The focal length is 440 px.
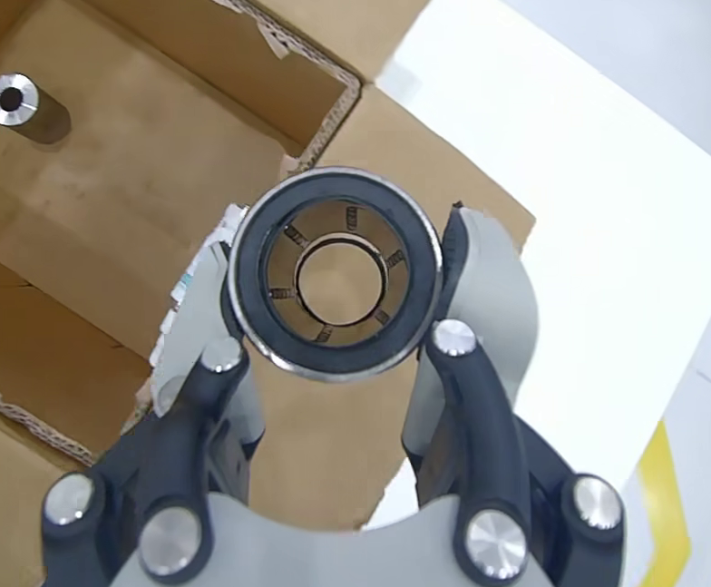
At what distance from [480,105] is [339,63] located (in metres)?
0.22

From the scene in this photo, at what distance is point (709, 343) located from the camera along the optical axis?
3.420 feet

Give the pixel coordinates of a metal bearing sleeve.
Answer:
(336, 273)

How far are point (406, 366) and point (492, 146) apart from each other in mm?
253

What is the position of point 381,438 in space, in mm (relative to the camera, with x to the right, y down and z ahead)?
(11, 71, 225)

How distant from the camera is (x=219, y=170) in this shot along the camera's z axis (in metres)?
0.35

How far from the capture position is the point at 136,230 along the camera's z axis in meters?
0.34

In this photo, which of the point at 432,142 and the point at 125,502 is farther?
the point at 432,142

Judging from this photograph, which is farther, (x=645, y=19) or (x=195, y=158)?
(x=645, y=19)

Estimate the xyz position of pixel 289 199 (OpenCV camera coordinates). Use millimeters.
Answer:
(-16, -23, 100)

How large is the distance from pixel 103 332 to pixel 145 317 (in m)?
0.04

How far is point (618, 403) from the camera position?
1.328 ft

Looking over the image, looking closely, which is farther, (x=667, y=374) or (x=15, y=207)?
(x=667, y=374)

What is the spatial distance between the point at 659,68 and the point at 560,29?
317 mm

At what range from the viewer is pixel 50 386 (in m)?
0.24

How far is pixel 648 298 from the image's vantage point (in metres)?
0.40

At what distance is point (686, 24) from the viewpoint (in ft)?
3.66

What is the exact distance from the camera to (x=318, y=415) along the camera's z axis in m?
0.22
